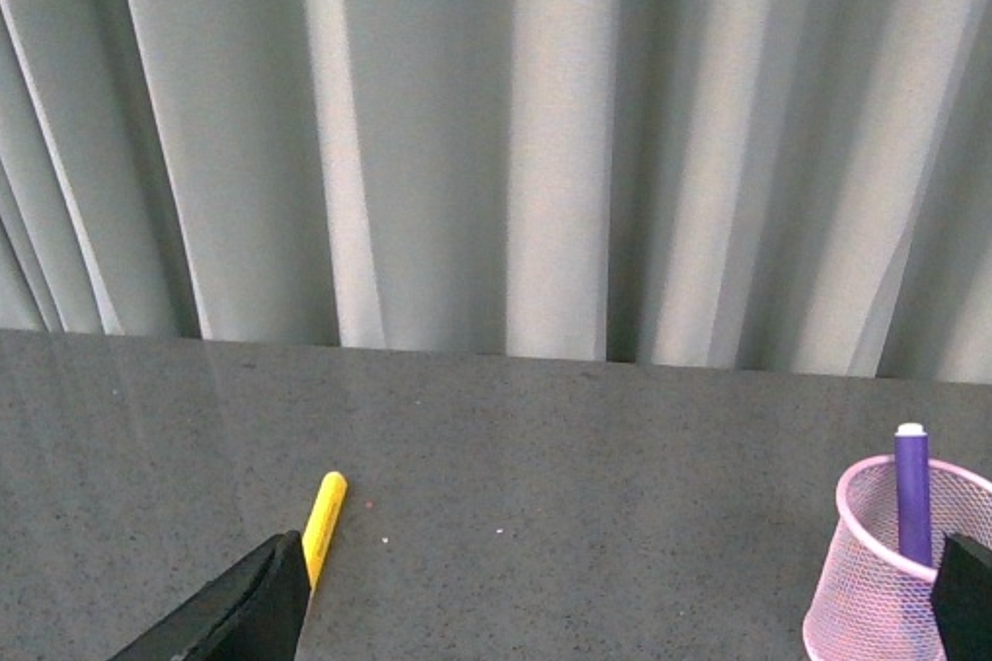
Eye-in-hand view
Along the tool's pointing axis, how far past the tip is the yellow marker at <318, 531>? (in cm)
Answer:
about 27.6 cm
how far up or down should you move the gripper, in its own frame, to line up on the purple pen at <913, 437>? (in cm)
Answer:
down by 13.0 cm
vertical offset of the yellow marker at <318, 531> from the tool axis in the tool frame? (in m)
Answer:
down by 0.221 m
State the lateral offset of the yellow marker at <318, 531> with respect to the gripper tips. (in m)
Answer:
left by 0.138 m
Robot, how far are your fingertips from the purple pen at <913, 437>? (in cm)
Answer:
about 31.6 cm
